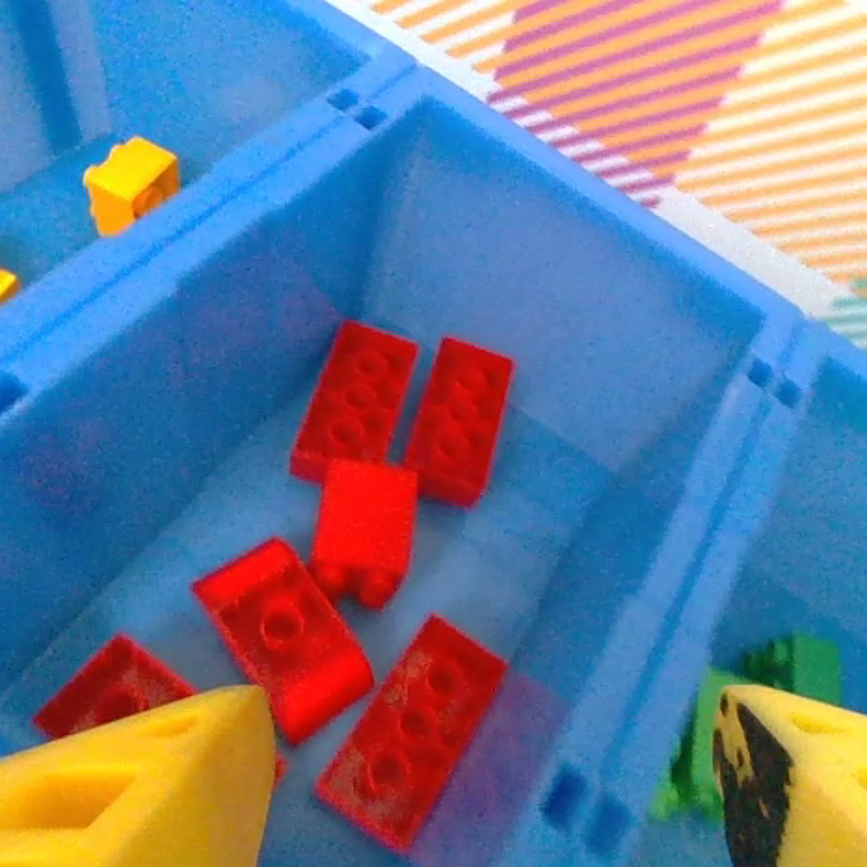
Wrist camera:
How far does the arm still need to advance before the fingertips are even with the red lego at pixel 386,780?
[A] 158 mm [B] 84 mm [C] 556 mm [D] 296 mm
[B]
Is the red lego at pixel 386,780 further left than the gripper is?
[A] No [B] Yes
[B]
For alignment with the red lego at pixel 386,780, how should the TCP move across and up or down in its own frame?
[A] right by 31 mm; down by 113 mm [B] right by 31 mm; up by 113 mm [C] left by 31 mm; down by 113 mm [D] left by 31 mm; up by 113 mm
[C]
